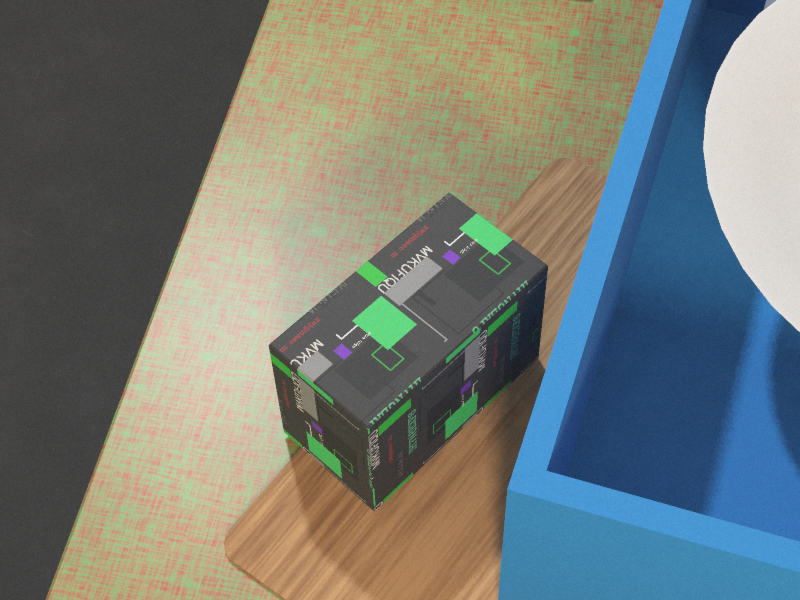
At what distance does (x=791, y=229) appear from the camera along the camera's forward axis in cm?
68.5

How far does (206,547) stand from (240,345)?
0.359ft

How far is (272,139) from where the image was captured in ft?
2.707

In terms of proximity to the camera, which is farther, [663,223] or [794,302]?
[663,223]

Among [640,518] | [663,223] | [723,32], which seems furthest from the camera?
[723,32]

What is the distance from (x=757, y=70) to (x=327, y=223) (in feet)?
0.763

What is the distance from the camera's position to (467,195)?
80.1 cm

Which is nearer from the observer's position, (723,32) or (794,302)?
(794,302)

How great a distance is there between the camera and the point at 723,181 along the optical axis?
2.232 feet

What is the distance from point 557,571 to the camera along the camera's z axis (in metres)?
0.614

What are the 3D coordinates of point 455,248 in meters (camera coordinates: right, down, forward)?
(0.025, -0.023, 0.680)

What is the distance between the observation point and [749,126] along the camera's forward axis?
0.701m

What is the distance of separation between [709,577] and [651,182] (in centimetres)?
26.2

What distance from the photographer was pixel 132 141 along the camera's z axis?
169.7 cm

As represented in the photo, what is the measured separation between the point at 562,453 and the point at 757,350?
151 mm

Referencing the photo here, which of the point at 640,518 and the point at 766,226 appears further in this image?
the point at 766,226

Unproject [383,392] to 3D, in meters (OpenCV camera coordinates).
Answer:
(-0.007, 0.039, 0.639)

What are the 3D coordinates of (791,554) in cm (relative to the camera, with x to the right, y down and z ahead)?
(14.3, 9.3, 55.1)

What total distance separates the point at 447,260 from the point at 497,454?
0.329ft

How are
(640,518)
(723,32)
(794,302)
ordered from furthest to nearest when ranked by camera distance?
(723,32)
(794,302)
(640,518)

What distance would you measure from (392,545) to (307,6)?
347 millimetres

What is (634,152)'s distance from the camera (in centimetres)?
65.8

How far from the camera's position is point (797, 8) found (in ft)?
2.379
